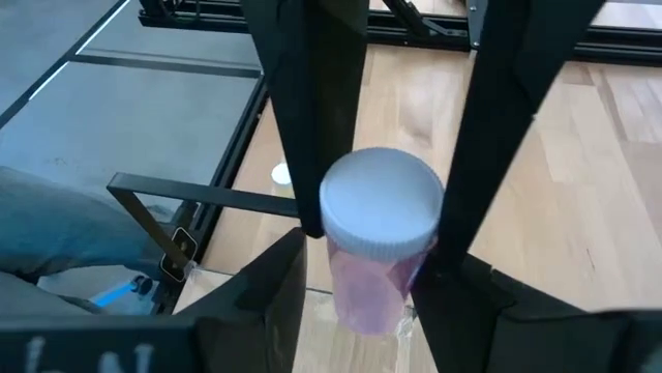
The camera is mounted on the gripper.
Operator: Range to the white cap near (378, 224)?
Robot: 6.7 cm
